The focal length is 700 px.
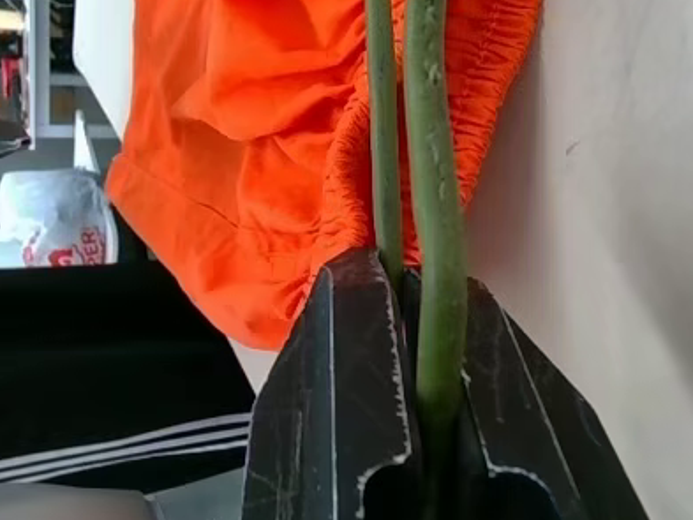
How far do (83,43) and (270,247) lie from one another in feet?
1.535

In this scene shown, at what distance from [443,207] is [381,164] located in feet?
0.066

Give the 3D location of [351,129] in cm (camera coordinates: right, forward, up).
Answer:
(0.1, 13.1, 2.5)

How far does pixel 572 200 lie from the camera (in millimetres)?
125

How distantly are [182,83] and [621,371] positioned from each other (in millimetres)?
227

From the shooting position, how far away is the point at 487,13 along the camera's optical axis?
0.417 feet

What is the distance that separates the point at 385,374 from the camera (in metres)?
0.065

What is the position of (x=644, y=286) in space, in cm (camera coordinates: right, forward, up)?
(4.9, 11.4, -0.4)

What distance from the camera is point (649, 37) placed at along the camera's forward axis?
0.107 metres

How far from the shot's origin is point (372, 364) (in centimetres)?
6.6

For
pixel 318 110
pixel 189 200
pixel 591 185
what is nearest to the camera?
pixel 591 185

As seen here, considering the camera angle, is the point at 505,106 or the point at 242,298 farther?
the point at 242,298

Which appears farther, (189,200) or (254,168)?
(189,200)

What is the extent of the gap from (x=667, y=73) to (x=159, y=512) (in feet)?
0.976

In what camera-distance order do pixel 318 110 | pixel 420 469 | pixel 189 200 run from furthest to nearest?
pixel 189 200, pixel 318 110, pixel 420 469

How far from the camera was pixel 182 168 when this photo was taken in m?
0.292

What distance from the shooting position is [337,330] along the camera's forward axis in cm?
7.0

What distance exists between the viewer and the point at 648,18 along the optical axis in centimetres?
10.7

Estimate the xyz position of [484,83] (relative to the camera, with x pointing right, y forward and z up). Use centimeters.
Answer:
(2.6, 13.1, 3.4)

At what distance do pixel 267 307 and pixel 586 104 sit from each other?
0.356 feet

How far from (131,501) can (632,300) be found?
0.913 feet

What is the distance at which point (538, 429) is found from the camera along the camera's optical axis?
0.063m
